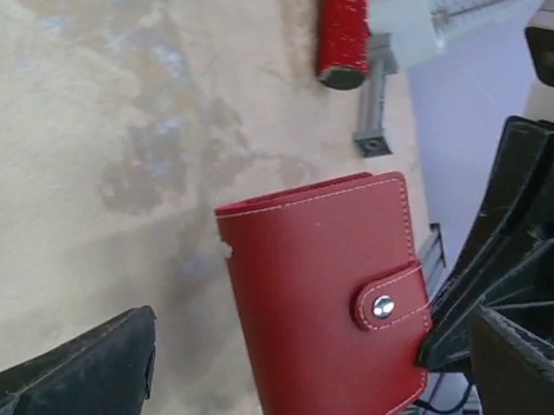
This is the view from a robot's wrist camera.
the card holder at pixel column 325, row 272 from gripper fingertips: 6 cm
